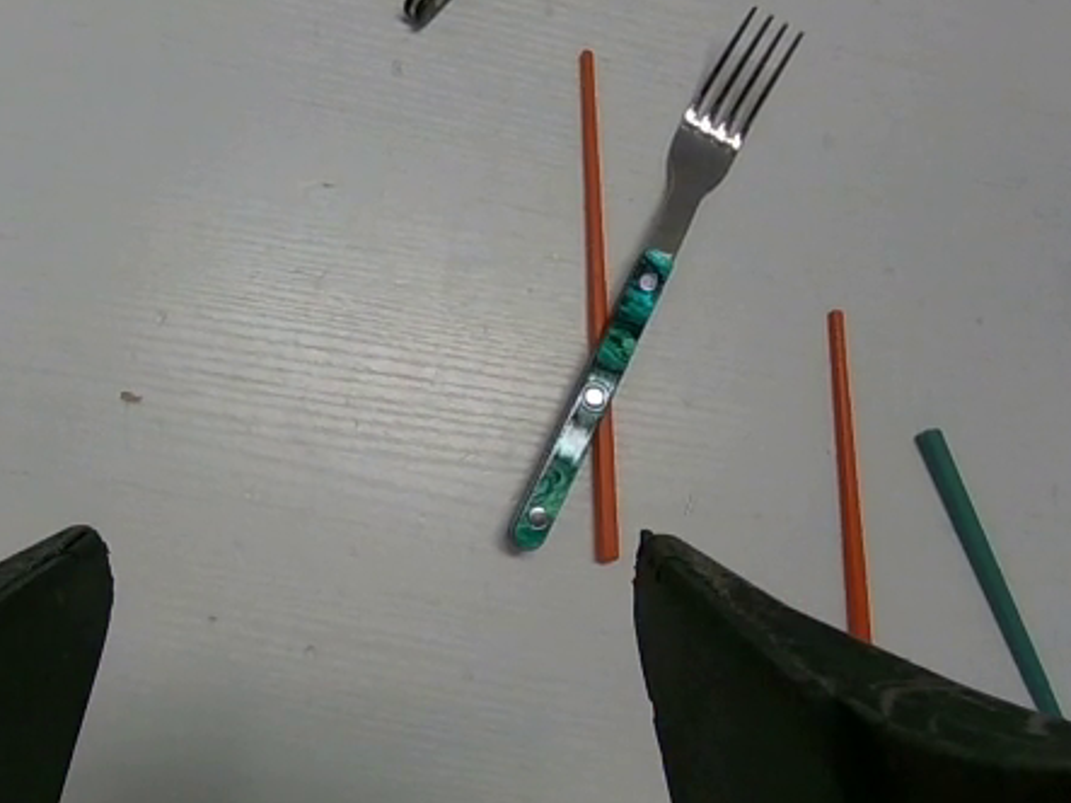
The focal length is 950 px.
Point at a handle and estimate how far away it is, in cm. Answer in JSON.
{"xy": [644, 289], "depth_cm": 33.2}
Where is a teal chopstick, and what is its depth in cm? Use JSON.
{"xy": [934, 446], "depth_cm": 34.7}
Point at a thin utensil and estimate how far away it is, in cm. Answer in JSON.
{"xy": [719, 119], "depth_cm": 35.4}
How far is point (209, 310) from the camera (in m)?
0.327
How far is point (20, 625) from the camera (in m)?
0.116
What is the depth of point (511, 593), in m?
0.328
